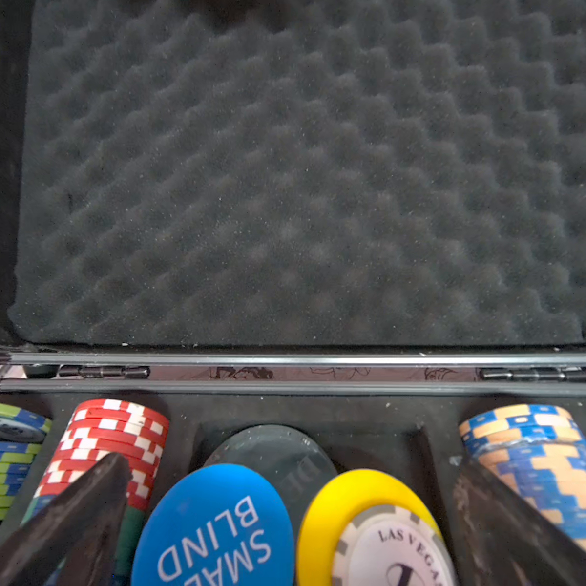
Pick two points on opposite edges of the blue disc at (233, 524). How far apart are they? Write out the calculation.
Physical span ≈ 4.6 cm
Opposite edges: (146, 524), (291, 524)
Apparent span = 291 - 146 = 145 px
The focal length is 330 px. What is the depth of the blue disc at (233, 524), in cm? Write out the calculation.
Depth = focal length * physical span / apparent span = 330 * 4.6 / 145 = 10.5 cm
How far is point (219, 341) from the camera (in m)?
0.154
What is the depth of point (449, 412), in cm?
12.9
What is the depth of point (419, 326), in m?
0.153
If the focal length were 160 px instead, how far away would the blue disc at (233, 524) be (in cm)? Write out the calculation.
Depth = focal length * physical span / apparent span = 160 * 4.6 / 145 = 5.1 cm
